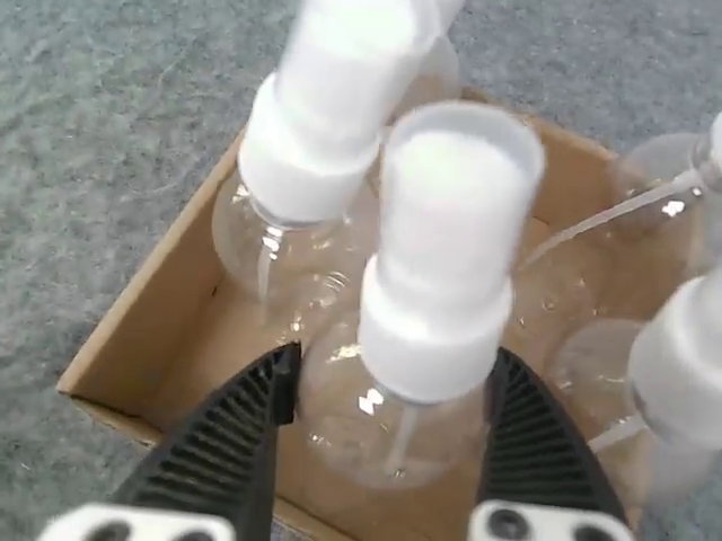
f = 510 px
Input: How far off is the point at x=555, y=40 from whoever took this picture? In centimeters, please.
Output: 37.8 centimeters
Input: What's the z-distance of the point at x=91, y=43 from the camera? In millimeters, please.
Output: 313 millimeters
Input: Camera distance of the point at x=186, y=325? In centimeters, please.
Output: 22.7 centimeters
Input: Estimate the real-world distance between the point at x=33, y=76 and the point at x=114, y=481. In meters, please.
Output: 0.237 meters
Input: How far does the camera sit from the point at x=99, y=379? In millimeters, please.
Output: 174 millimeters
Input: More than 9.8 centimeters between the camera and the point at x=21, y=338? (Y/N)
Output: Y
